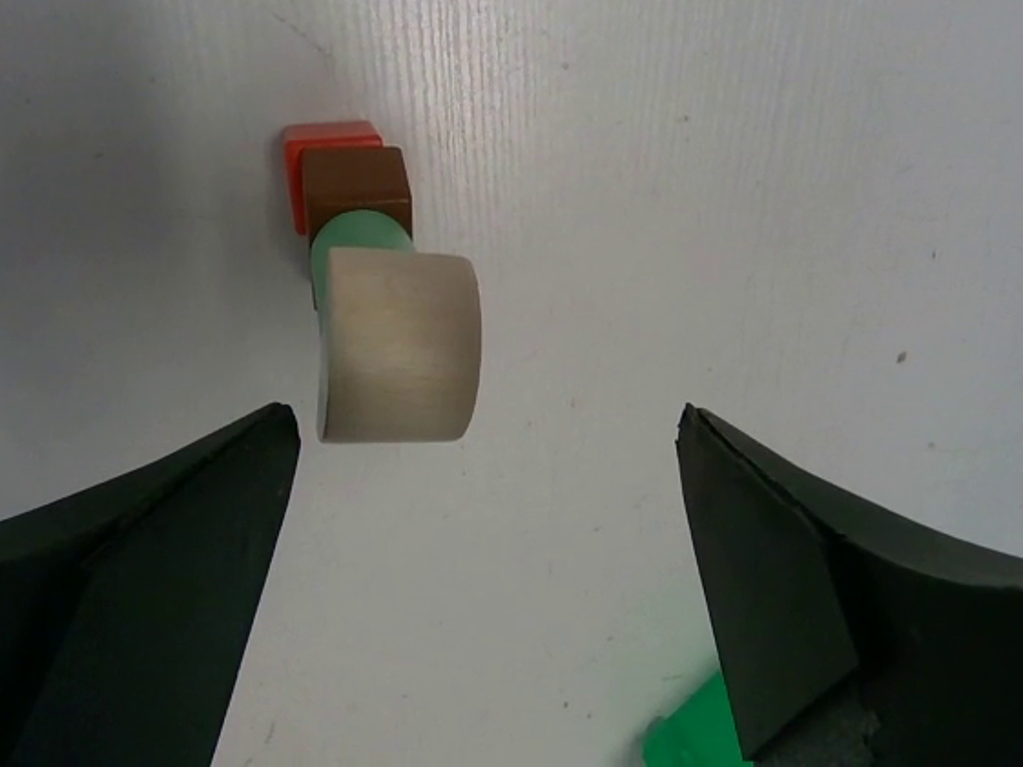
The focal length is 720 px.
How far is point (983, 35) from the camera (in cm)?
29.8
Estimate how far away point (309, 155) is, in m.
0.211
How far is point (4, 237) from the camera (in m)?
0.228
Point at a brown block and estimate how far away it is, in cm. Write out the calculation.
Location: (343, 179)
Opposite edges: (305, 195), (409, 187)
Size in the image = √((409 − 305)² + (195 − 187)²) = 104 px
Physical size ≈ 2.9 cm
Distance from the camera = focal length × physical size ÷ size in the image = 720 × 2.9 ÷ 104 = 20.1 cm
